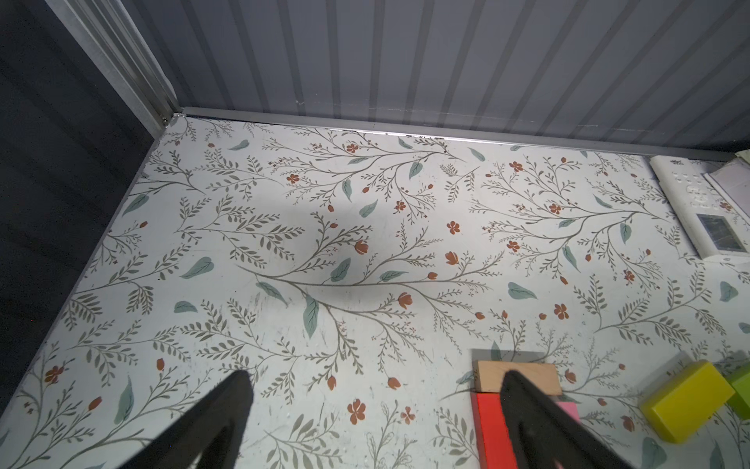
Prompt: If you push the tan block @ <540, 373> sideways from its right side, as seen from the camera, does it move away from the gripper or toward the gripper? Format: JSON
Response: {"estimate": "toward the gripper"}

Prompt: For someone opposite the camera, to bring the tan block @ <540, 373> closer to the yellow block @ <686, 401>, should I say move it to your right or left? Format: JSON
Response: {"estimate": "left"}

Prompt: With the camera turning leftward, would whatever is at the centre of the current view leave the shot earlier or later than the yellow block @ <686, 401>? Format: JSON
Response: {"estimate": "later"}

